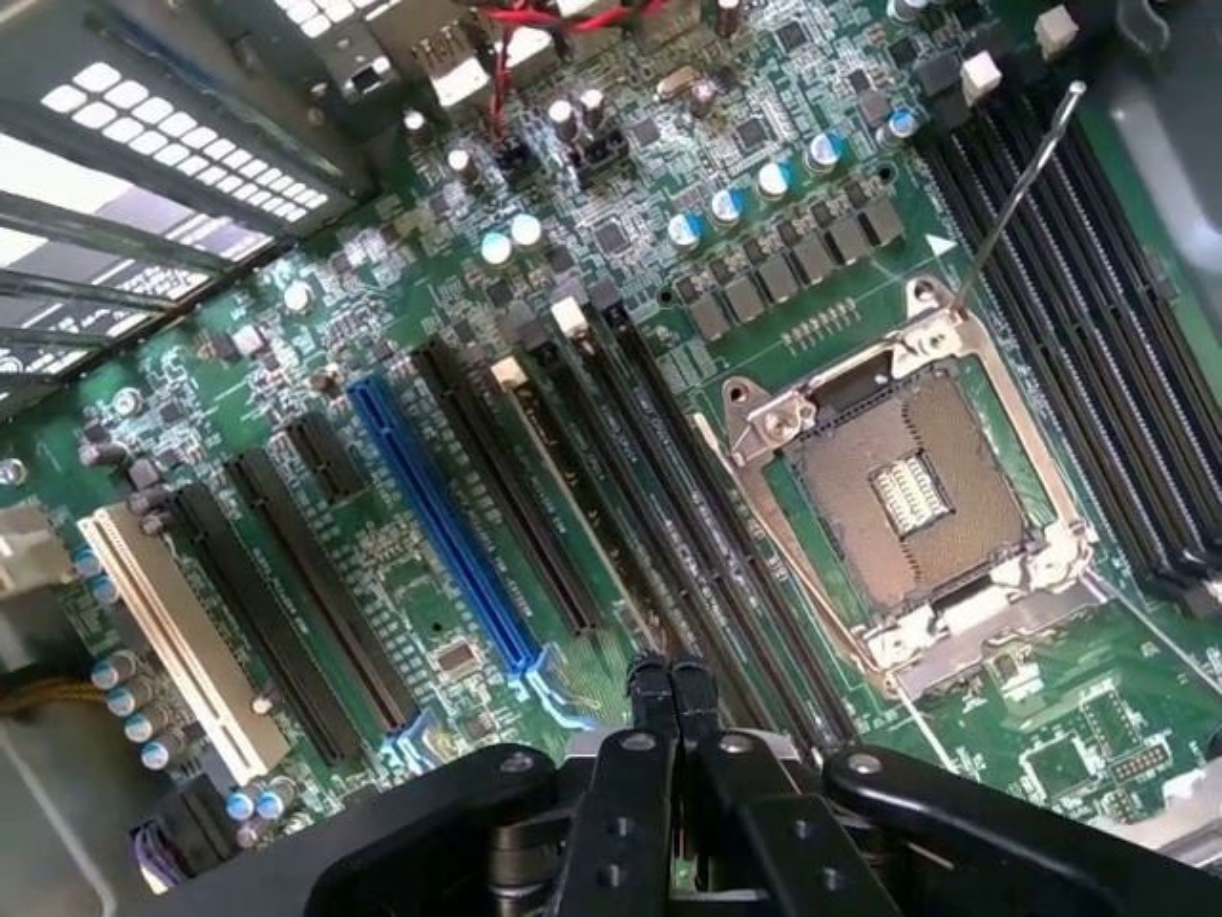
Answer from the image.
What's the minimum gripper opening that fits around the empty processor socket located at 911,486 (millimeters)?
49 mm
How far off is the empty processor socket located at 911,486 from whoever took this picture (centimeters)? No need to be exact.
21 cm
